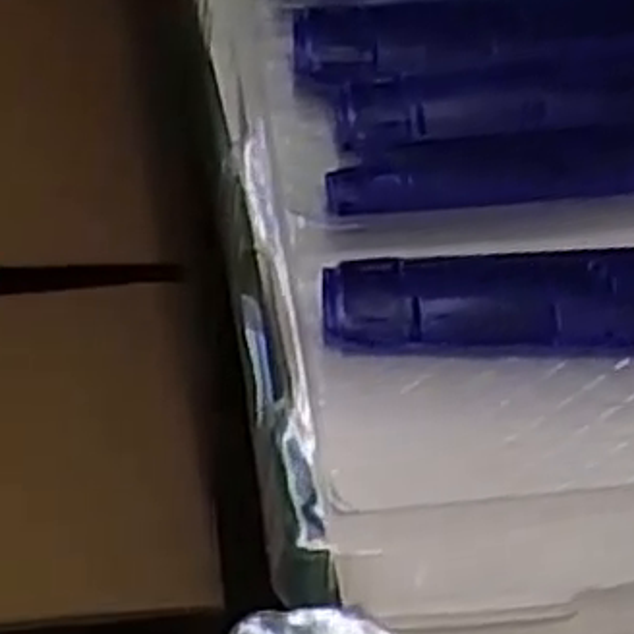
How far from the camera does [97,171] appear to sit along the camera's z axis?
0.991 meters

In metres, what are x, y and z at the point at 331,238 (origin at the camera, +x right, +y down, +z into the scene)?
(0.005, -0.025, 0.401)

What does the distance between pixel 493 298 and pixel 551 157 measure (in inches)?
2.39

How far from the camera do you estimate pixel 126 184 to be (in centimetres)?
99.6

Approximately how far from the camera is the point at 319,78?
18.10 inches

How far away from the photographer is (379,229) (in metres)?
0.405

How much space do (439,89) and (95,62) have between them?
0.529m

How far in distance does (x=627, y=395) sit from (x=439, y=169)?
3.82 inches

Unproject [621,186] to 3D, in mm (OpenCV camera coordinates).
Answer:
(102, -44, 420)

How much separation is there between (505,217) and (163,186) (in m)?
0.603

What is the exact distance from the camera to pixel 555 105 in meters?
0.440

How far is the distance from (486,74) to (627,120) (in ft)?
0.173

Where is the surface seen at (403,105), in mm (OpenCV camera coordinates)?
(30, -75, 443)

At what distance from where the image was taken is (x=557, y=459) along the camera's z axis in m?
0.375

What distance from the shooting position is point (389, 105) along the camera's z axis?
1.455 feet

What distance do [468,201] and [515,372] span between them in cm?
6.0

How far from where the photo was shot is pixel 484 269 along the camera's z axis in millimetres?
398

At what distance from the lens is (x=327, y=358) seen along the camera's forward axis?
1.309ft
